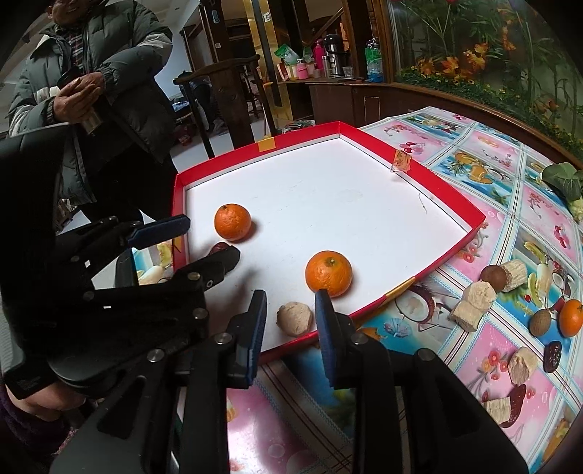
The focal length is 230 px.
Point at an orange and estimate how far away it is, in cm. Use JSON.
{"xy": [328, 270], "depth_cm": 13.7}
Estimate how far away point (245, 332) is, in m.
0.082
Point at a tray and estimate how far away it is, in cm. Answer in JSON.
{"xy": [319, 188], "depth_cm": 23.9}
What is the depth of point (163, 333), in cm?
7.9
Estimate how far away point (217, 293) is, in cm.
16.5
